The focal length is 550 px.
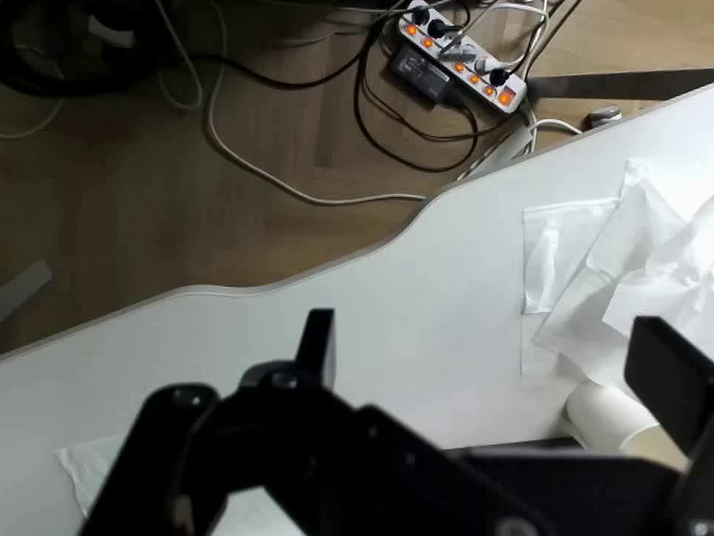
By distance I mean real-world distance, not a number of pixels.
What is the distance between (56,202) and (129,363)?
0.875 m

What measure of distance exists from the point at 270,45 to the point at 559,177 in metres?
0.889

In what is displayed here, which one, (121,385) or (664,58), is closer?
(121,385)

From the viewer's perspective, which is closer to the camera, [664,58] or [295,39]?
[295,39]

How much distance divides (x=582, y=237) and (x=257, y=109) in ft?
2.928

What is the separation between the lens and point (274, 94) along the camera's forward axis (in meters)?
1.229

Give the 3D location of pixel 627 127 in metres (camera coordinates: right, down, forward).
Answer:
(0.250, -0.130, 0.494)

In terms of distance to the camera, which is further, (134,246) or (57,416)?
(134,246)

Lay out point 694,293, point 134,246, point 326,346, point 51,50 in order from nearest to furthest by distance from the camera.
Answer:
point 326,346 < point 694,293 < point 51,50 < point 134,246

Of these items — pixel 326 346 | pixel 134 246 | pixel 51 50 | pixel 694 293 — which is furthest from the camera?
pixel 134 246

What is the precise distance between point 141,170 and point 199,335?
2.768 feet

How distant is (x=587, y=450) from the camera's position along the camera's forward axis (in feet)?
1.914

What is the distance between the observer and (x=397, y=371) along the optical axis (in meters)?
0.546

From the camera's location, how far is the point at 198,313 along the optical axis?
491 millimetres

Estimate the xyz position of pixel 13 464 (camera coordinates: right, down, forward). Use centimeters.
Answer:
(-31.1, 17.9, 51.0)

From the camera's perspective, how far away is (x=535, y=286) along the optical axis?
1.755ft

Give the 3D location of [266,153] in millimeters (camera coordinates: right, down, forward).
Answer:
(-206, -261, 1261)

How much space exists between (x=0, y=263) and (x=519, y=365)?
3.811 feet

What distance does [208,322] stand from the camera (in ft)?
1.626

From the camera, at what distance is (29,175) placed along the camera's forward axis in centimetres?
119.0

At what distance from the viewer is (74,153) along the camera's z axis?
1.192 m

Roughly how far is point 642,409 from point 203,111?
3.391ft

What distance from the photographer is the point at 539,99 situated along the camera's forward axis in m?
1.285
